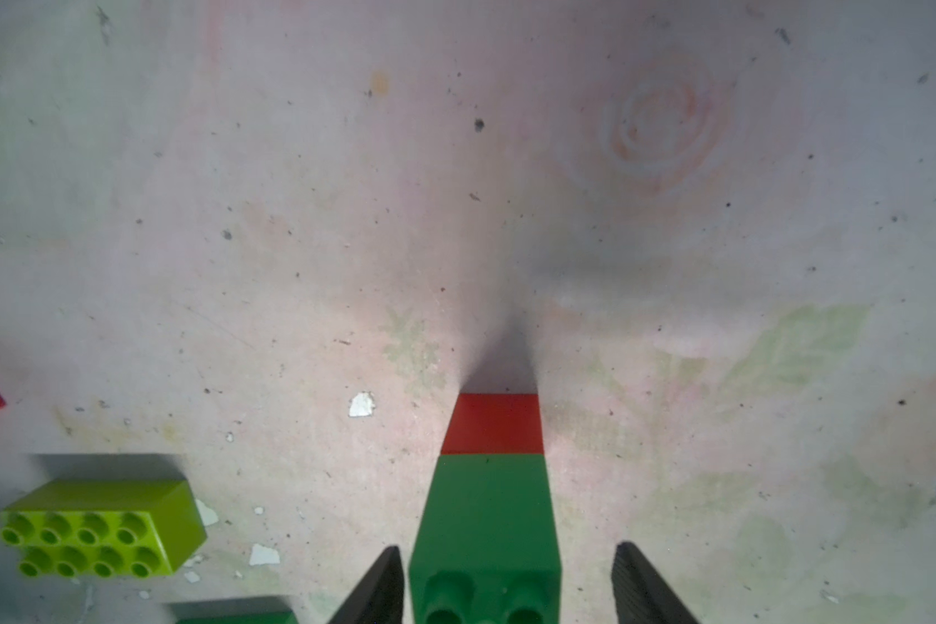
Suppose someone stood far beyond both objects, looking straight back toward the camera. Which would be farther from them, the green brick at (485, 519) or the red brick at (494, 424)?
the green brick
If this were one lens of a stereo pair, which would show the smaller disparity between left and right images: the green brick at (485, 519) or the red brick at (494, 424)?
the red brick
